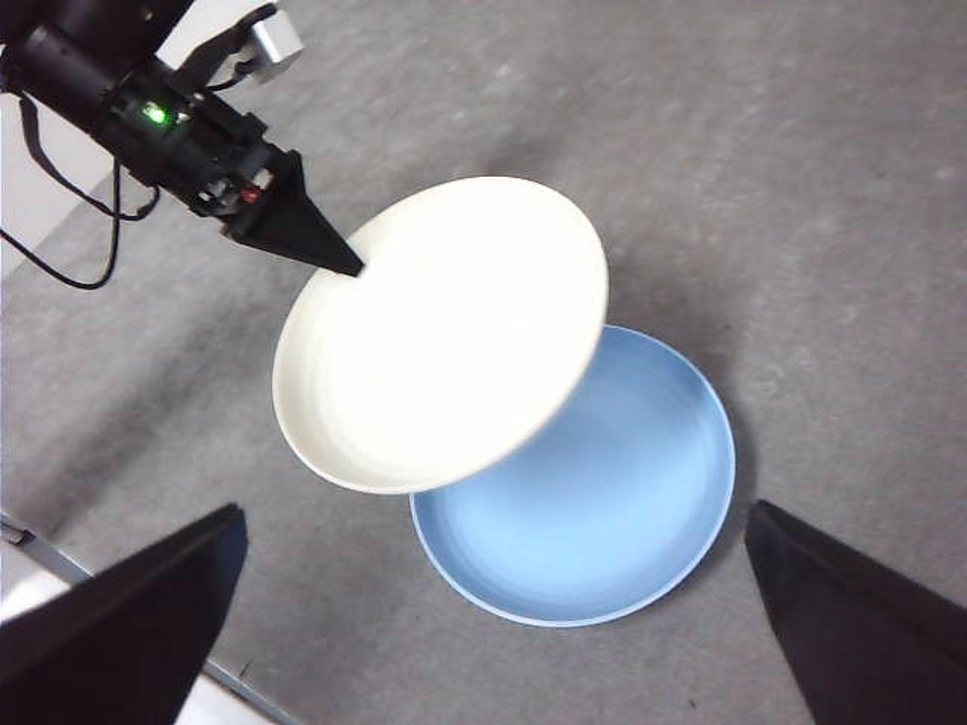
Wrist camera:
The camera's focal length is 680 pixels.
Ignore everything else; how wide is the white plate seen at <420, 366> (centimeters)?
19.4 centimeters.
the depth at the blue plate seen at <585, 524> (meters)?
0.410 meters.
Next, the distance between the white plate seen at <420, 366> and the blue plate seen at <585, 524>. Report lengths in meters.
0.138 meters.
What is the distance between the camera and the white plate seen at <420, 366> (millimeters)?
385 millimeters.
